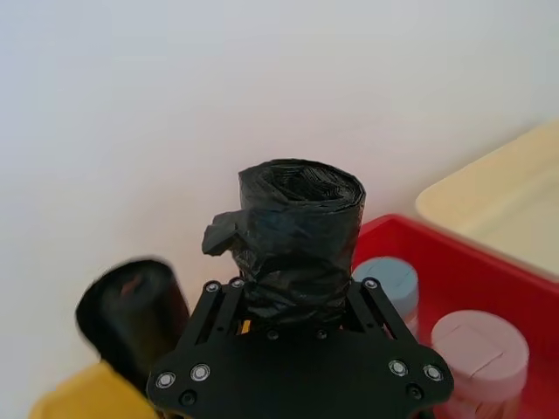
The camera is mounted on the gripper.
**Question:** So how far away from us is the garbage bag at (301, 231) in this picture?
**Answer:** That's 11.2 centimeters.

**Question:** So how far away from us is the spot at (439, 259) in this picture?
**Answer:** That's 31.1 centimeters.

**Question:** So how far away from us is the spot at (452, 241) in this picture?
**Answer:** That's 30.4 centimeters.

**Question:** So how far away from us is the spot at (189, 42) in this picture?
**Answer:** That's 25.2 centimeters.

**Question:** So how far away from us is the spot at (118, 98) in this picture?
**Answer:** That's 24.2 centimeters.

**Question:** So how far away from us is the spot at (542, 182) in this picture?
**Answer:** That's 49.1 centimeters.

